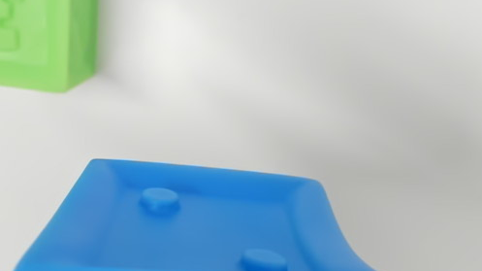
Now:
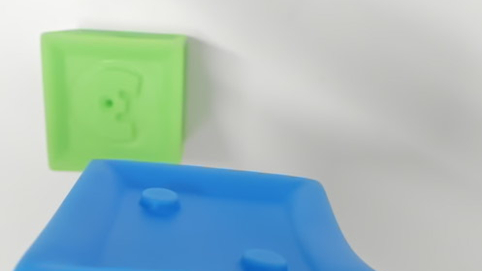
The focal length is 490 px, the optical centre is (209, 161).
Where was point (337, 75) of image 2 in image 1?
[254, 12]
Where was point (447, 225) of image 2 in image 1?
[364, 181]
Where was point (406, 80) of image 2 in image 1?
[326, 22]
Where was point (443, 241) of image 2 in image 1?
[360, 197]
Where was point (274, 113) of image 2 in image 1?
[189, 48]
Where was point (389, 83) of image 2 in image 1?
[308, 24]
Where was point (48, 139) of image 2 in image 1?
out of view
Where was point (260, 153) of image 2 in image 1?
[173, 92]
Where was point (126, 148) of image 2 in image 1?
[9, 58]
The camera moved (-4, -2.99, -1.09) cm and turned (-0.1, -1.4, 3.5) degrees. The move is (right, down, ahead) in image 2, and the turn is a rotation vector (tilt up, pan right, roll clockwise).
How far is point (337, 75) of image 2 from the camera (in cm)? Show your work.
Match in image 1: (254, 12)
Lens distortion: small
With the camera's turn undone = (254, 12) rotated by (0.1, 1.4, -3.5) degrees = (257, 8)
Parallax in x = 257 - 337 = -80 px
Pixels from centre = 257 - 209 = 48 px
Depth = (focal length · move right - pixels from centre · move ahead) / parallax = (490 · (-4) - 48 · (-1.09)) / (-80) = (-1960 - (-52.32)) / (-80) = -1907.68 / (-80) = 23.8 cm
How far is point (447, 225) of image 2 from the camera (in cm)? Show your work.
Match in image 1: (364, 181)
Lens distortion: small
With the camera's turn undone = (364, 181) rotated by (0.1, 1.4, -3.5) degrees = (378, 170)
Parallax in x = 378 - 447 = -69 px
Pixels from centre = 378 - 209 = 169 px
Depth = (focal length · move right - pixels from centre · move ahead) / parallax = (490 · (-4) - 169 · (-1.09)) / (-69) = (-1960 - (-184.21)) / (-69) = -1775.79 / (-69) = 25.7 cm
